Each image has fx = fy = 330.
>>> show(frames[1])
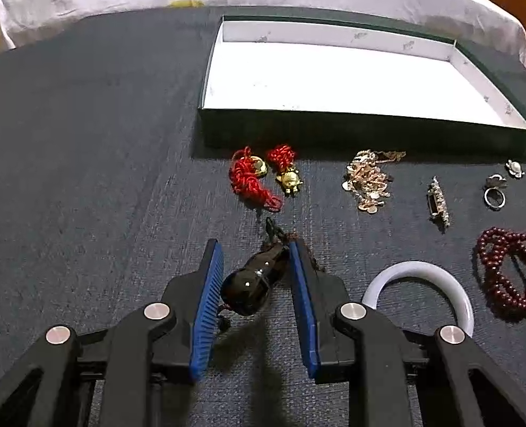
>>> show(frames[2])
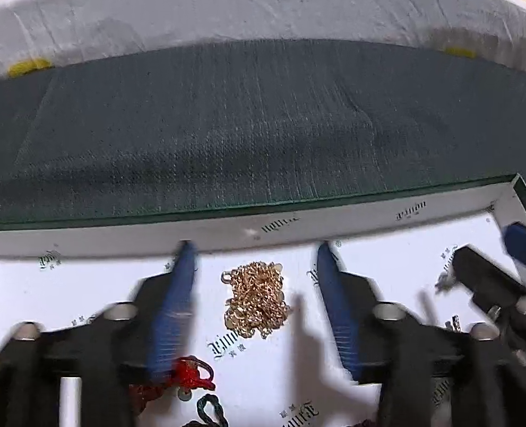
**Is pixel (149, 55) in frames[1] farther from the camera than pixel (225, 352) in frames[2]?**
yes

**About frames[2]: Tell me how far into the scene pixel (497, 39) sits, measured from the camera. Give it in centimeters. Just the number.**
32.9

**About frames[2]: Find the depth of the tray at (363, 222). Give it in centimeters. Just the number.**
16.3

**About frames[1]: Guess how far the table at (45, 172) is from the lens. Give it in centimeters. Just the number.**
21.2

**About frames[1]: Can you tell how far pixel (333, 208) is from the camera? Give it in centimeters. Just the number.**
20.8

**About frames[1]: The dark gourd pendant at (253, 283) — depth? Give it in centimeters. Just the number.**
11.7

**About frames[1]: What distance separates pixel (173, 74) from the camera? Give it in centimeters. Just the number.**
30.7

